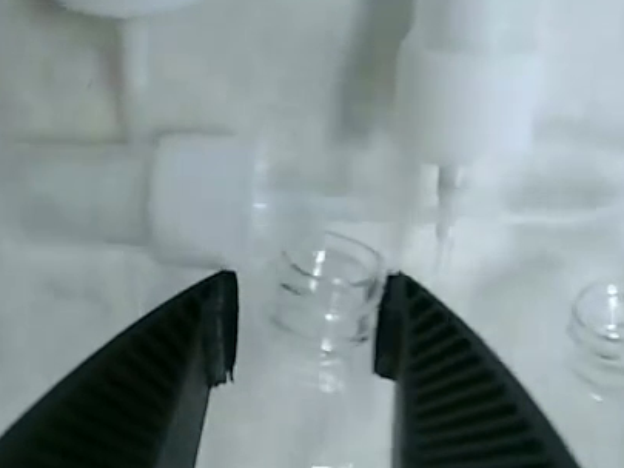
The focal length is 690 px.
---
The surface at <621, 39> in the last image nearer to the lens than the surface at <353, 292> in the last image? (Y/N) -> Y.
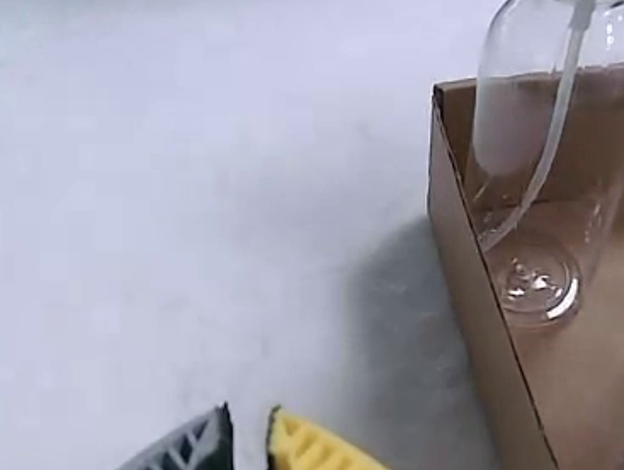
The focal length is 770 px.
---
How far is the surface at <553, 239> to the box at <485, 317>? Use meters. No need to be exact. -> About 0.03 metres.
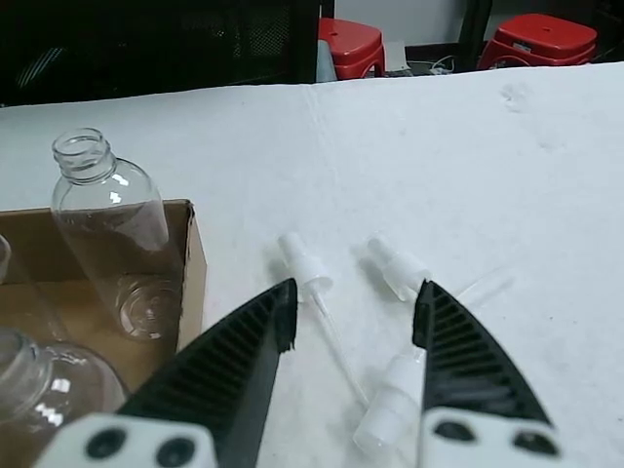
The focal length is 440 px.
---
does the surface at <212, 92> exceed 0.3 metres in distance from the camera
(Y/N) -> Y.
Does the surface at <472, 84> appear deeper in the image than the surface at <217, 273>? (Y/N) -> Y.
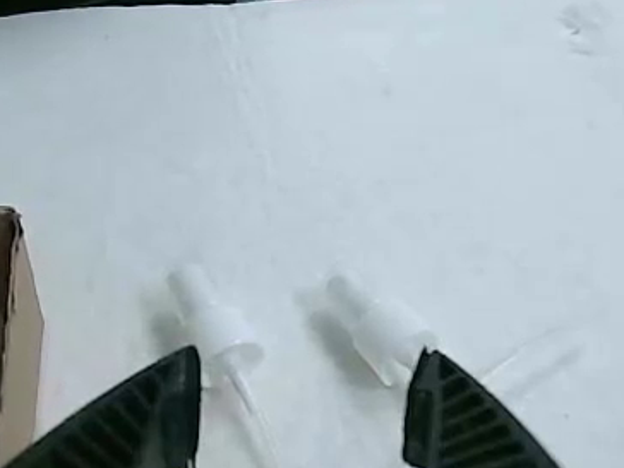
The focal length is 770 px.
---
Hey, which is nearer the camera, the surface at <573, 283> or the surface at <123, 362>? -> The surface at <123, 362>.
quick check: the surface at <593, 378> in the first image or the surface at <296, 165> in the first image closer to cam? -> The surface at <296, 165> in the first image.
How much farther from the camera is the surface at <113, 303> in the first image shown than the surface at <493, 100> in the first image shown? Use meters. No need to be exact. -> About 0.03 metres.
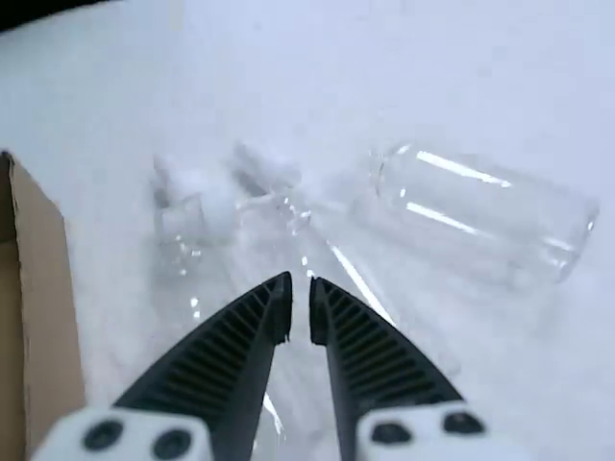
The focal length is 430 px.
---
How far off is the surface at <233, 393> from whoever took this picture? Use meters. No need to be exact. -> About 0.09 metres.
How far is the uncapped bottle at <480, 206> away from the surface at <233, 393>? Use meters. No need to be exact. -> About 0.20 metres.
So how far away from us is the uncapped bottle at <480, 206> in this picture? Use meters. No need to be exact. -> About 0.25 metres.
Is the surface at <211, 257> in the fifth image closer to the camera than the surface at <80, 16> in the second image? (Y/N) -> Y.
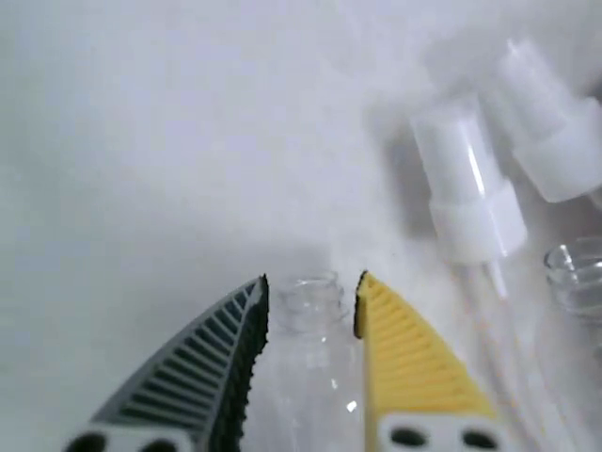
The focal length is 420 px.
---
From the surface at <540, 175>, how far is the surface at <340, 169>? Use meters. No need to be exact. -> About 0.06 metres.
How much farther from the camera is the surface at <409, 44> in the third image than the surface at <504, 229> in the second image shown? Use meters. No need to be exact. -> 1.81 metres.
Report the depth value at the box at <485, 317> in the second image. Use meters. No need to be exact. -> About 0.19 metres.
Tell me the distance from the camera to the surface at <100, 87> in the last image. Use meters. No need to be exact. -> About 0.14 metres.
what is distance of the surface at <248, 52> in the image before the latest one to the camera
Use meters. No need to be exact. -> About 0.32 metres.
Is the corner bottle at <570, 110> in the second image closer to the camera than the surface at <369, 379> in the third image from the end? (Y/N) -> Y.
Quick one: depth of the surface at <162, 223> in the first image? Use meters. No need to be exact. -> About 0.14 metres.
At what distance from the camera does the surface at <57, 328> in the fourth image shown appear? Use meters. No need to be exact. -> About 0.27 metres.
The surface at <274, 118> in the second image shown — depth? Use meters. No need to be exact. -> About 0.30 metres.
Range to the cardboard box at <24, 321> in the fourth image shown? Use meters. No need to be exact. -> About 0.23 metres.
